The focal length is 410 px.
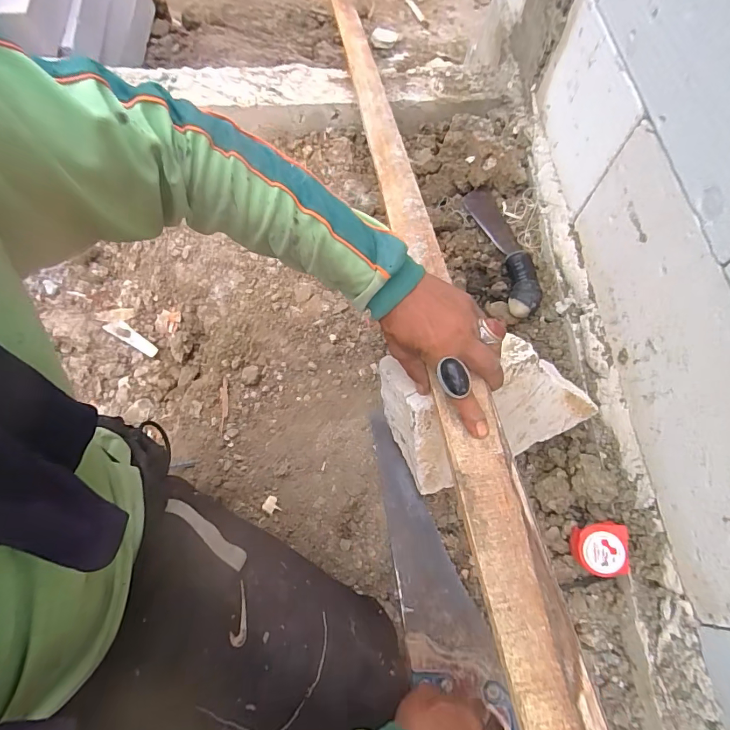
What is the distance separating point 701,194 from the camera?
45.8cm

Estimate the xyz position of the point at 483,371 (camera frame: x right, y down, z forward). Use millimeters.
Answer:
(115, 7, 397)

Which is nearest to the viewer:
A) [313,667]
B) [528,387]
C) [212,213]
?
[212,213]

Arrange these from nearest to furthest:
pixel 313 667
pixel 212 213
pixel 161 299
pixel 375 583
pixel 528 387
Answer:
pixel 212 213 → pixel 313 667 → pixel 528 387 → pixel 375 583 → pixel 161 299

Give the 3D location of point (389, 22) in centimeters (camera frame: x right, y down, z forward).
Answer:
(9.3, -130.3, 155.9)

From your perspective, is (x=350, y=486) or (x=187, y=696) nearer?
(x=187, y=696)

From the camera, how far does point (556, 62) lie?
2.511 ft

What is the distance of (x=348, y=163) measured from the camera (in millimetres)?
945

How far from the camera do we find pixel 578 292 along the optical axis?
67.5cm

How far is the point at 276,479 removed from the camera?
0.660m

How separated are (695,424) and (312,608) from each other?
47.6cm

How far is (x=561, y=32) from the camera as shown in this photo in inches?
29.27

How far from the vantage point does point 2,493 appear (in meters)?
0.201

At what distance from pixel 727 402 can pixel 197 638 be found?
58.3cm

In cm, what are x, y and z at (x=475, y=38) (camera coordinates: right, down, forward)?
(42.3, -125.6, 157.7)

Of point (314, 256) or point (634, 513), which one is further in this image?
point (634, 513)

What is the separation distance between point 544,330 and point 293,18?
161.3 centimetres

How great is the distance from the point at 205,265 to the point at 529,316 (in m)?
0.644

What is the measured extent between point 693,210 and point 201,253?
32.39 inches

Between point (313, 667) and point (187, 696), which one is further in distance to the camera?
point (313, 667)

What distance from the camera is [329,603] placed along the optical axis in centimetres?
46.3

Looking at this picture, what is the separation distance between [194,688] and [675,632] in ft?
1.715

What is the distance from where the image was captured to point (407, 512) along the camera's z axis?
60.7cm
